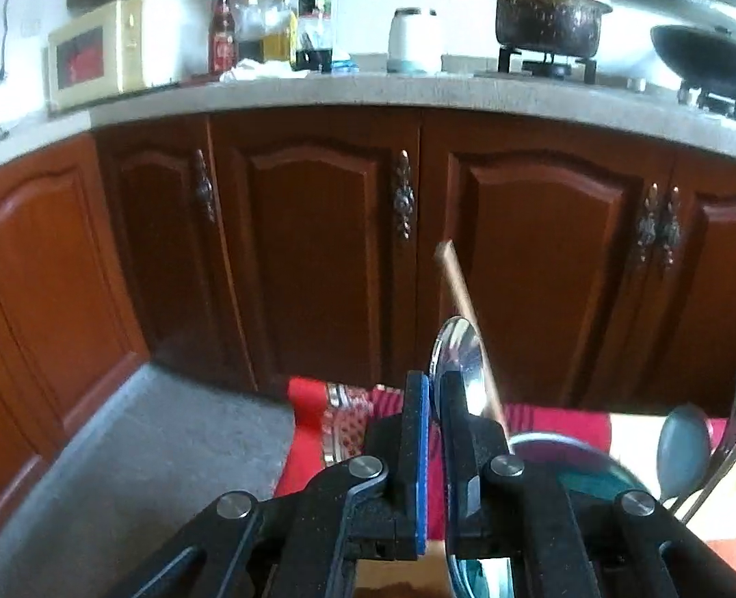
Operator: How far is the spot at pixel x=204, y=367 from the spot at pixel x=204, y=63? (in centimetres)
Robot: 89.5 centimetres.
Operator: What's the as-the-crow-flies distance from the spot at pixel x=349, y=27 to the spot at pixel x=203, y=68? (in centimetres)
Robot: 46.2 centimetres.
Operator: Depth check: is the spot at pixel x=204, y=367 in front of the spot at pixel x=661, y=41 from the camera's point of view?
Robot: No.
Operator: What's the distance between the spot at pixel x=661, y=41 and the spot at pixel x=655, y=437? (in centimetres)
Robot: 81.5 centimetres.
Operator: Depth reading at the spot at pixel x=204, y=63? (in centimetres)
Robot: 108.2 centimetres.
